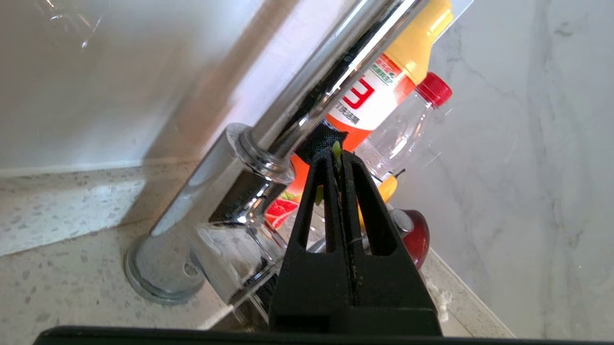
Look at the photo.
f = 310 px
Who's closer to the camera, point (568,86) or point (337,91)? point (337,91)
What's the distance from my viewpoint to point (564,150)? Round it. Write numbers in words. forty-one centimetres
i need the depth for point (527,181)
Round it. Write numbers in words. forty-three centimetres
Is point (505,319) nearer to the camera than point (598,169), or the other way round? point (598,169)
How much distance lies between point (568,86) and point (337,91), point to point? Round it. Write numbers in words. forty-two centimetres
Roughly how far is point (598,233) from point (527,181) in the actual scene? Round it. Write numbers in words. eleven centimetres
Distance, point (598,169) to point (505,319)? Round it. Write numbers in words. twenty-five centimetres
